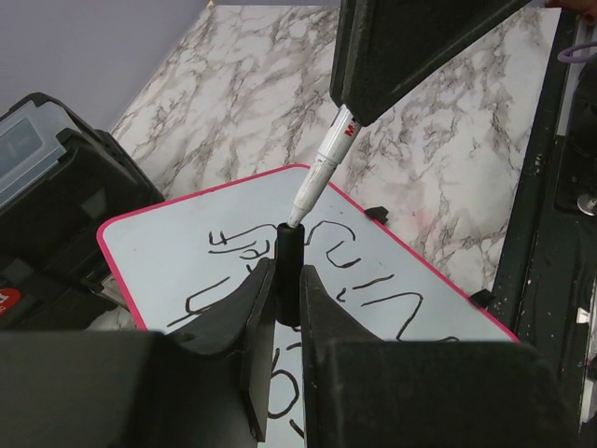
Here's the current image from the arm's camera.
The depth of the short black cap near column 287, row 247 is 0.141 m.
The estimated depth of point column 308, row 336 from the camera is 0.080 m.
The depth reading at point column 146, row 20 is 0.735 m.
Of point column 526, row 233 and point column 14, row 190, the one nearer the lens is point column 14, row 190.
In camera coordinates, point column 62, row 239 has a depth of 0.391 m.
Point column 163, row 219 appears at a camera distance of 0.393 m.
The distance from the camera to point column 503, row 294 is 0.394 m.
